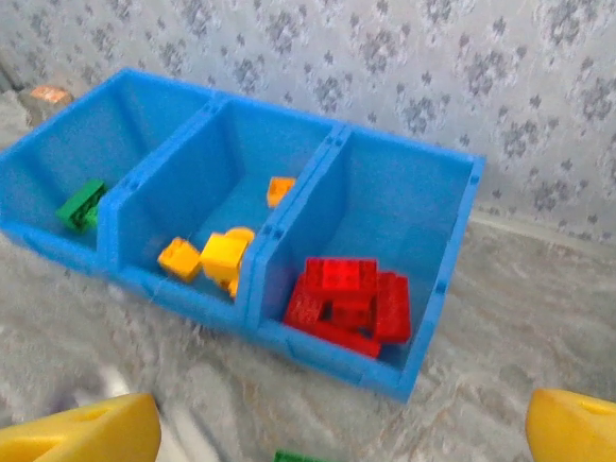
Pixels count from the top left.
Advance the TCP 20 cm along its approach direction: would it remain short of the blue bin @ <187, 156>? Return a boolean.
True
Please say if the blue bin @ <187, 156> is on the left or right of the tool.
Left.
